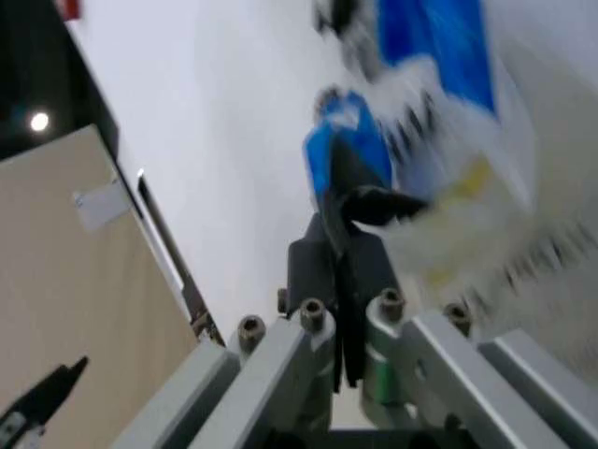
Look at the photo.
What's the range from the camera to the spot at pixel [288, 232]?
57 cm
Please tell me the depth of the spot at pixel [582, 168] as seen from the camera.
27 cm
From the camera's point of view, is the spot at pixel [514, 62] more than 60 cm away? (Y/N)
N
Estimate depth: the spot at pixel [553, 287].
31 cm
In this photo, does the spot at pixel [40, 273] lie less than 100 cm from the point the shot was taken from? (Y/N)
N
